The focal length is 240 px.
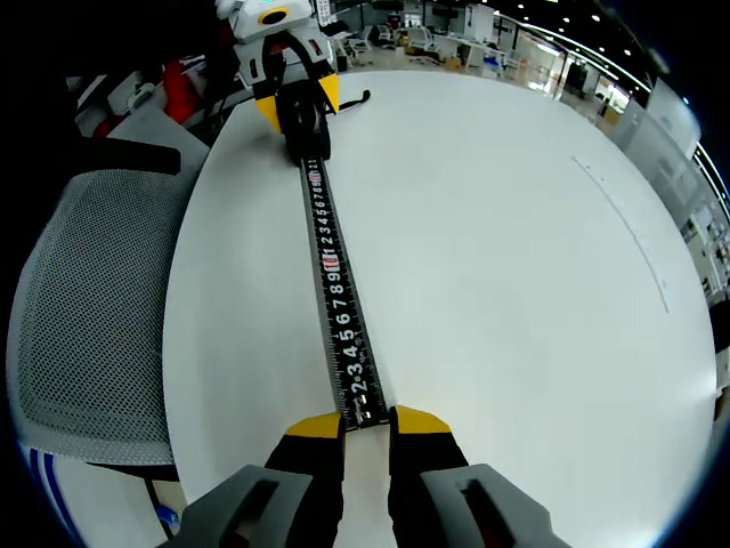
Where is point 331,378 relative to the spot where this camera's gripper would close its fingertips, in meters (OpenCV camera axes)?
(-0.026, -0.011, 0.006)

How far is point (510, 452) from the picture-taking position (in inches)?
4.10

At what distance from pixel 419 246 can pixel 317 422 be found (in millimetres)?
127

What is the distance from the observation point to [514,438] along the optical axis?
0.352 ft

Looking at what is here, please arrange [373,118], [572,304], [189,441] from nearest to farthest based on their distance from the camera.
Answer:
[189,441], [572,304], [373,118]

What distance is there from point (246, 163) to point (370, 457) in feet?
1.01

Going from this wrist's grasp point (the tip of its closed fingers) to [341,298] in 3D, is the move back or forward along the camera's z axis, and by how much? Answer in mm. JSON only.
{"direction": "forward", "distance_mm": 25}

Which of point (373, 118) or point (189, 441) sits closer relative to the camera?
point (189, 441)

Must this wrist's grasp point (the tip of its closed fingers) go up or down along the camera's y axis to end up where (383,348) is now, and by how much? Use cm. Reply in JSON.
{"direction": "up", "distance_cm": 2.8}

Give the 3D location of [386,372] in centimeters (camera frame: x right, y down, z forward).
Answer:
(1.0, 4.7, 13.1)

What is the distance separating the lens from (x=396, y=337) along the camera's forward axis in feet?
0.46

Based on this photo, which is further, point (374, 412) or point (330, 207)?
point (330, 207)

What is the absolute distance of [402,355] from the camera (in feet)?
0.44

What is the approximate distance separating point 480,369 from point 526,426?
0.172 ft

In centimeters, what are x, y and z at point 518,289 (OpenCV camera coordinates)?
(10.5, -0.1, 14.6)

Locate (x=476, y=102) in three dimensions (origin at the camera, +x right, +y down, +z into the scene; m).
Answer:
(0.173, -0.303, 0.273)

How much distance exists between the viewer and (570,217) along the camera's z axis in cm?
17.2

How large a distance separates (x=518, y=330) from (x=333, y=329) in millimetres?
119

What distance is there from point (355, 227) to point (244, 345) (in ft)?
0.37

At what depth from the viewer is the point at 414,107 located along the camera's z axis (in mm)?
257

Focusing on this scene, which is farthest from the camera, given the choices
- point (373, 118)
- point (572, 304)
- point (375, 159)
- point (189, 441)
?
point (373, 118)

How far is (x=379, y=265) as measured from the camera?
0.16 m

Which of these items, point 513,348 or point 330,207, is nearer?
point 513,348

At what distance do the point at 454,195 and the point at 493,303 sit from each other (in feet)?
0.32

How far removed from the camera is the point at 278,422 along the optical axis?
12.1 centimetres

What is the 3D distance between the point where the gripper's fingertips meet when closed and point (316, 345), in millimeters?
48

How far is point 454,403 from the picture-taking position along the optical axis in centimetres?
12.1
